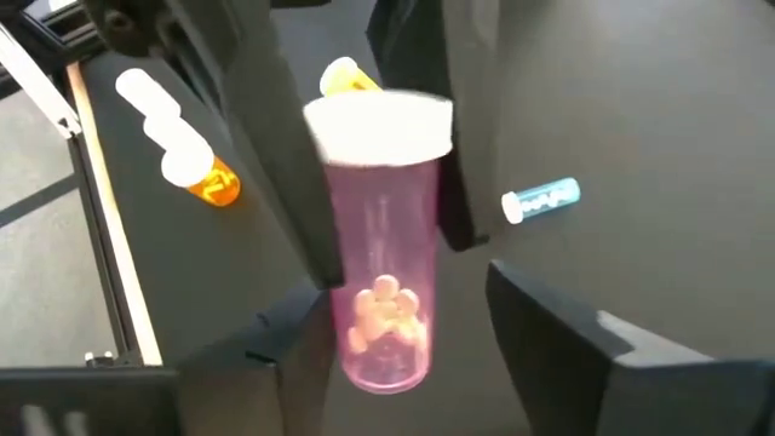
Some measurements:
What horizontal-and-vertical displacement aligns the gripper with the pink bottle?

11 mm left and 47 mm up to line up with the pink bottle.

